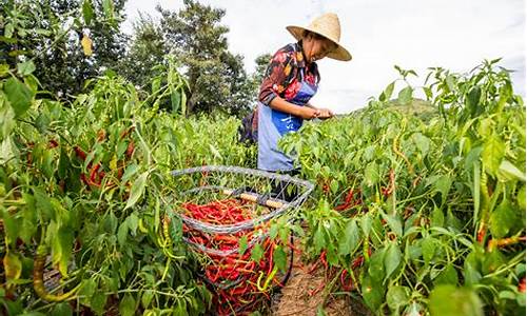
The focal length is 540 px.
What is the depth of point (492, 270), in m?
1.392
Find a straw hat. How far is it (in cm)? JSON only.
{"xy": [326, 31], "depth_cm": 274.7}
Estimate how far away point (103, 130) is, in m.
1.853
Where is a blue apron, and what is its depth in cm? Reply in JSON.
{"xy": [279, 129], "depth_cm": 286.3}
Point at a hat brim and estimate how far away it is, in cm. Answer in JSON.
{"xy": [333, 54], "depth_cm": 299.4}
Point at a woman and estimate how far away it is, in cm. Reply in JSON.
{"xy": [295, 87], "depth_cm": 281.4}
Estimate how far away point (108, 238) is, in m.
1.771
